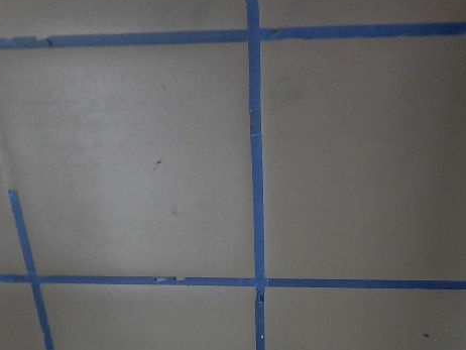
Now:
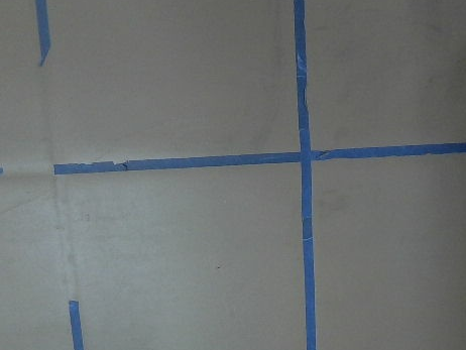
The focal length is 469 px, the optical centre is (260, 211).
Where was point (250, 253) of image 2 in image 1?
[193, 148]
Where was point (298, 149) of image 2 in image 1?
[244, 26]
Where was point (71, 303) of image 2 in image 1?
[10, 192]
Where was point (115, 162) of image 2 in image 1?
[38, 38]
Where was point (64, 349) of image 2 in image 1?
[8, 238]
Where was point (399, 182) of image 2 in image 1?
[365, 70]
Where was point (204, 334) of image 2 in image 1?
[147, 230]
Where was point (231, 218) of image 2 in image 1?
[170, 107]
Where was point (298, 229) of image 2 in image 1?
[245, 122]
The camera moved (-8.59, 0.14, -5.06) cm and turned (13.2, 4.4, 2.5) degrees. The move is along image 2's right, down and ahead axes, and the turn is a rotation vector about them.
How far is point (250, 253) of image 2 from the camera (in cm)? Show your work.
Match in image 1: (193, 148)
Lens distortion: small
Corrected for the turn = (193, 148) rotated by (-13.2, -4.4, -2.5) degrees = (156, 260)
Shift in x = 156 - 250 = -94 px
Pixels from centre = 156 - 260 = -104 px
Depth = (focal length * move right - pixels from centre * move ahead) / shift = (469 * (-8.59) - (-104) * (-5.06)) / (-94) = (-4028.71 - 526.24) / (-94) = -4554.95 / (-94) = 48.5 cm
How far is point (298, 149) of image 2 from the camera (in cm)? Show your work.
Match in image 1: (244, 26)
Lens distortion: small
Corrected for the turn = (244, 26) rotated by (-13.2, -4.4, -2.5) degrees = (204, 143)
Shift in x = 204 - 298 = -94 px
Pixels from centre = 204 - 260 = -56 px
Depth = (focal length * move right - pixels from centre * move ahead) / shift = (469 * (-8.59) - (-56) * (-5.06)) / (-94) = (-4028.71 - 283.36) / (-94) = -4312.07 / (-94) = 45.9 cm
